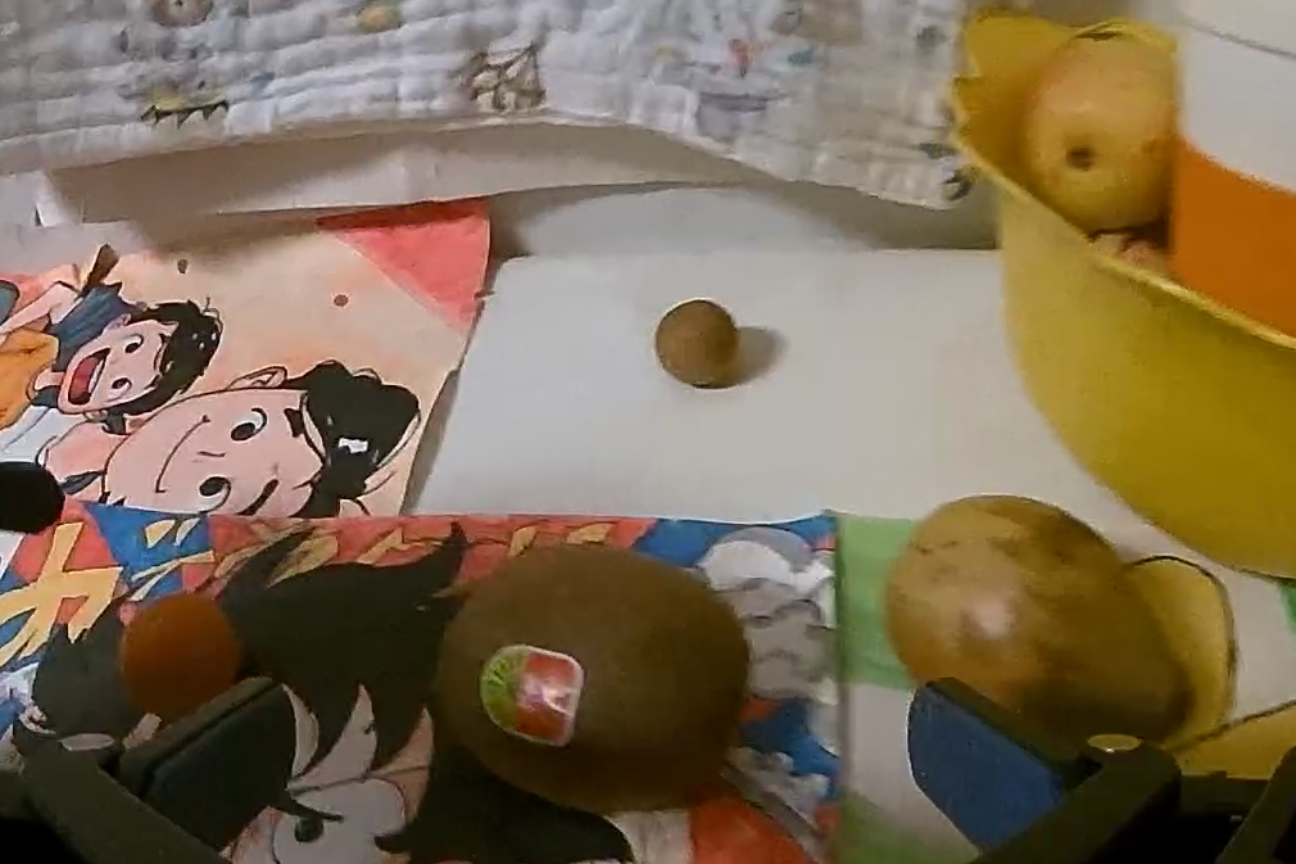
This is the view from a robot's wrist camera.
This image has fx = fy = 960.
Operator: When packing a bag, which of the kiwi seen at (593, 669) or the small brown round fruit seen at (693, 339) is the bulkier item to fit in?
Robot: the kiwi
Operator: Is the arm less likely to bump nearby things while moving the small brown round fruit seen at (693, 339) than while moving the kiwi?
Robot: yes
